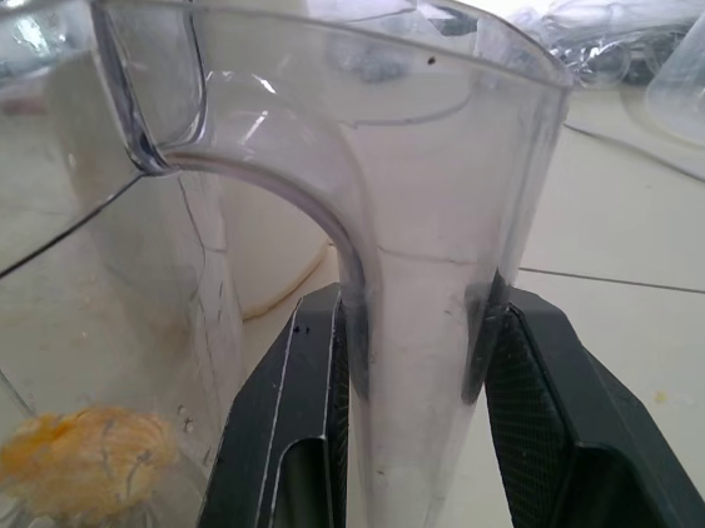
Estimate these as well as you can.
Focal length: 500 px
depth at the spot at pixel (522, 313):
7.6 cm.
the spot at pixel (522, 313) distance from the spot at pixel (556, 21):
49.4 cm.
depth to the spot at pixel (481, 315):
7.9 cm.
the spot at pixel (321, 307) range from camera:
7.8 cm.
the spot at pixel (556, 21) depth:
47.5 cm.
the spot at pixel (560, 394) depth:
6.4 cm.
